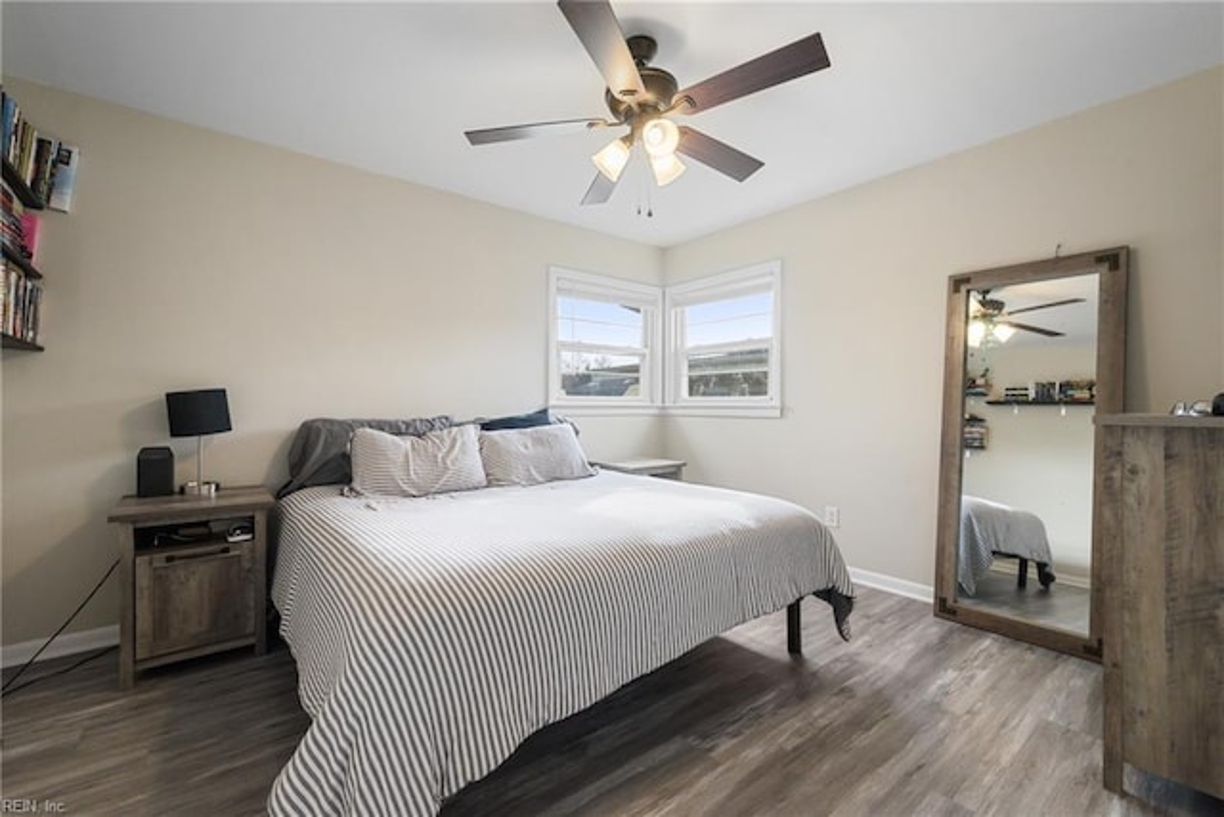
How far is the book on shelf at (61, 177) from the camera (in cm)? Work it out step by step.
Endpoints: (68, 145), (58, 211)
True size: about 29.1 cm
Size in the image = sqrt((68 - 58)^2 + (211 - 145)^2) = 67 px
Focal length: about 530 px
Distance from the camera = focal length * true size / size in the image = 530 * 29.1 / 67 = 230.2 cm
